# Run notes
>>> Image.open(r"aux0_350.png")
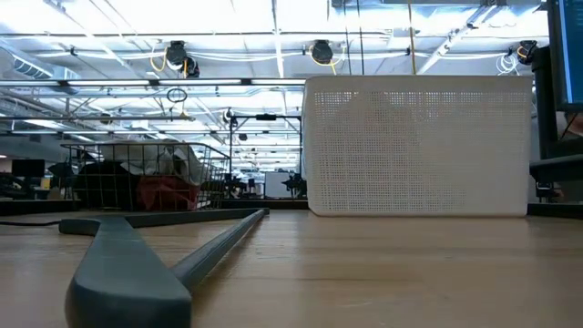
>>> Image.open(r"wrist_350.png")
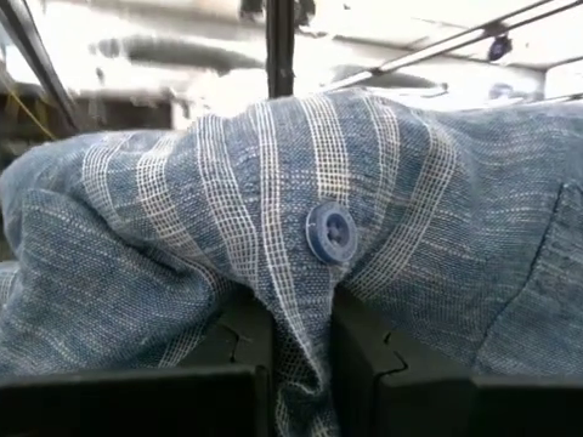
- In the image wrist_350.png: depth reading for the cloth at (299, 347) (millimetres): 78
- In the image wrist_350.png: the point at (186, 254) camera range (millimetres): 85
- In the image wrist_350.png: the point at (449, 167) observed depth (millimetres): 101
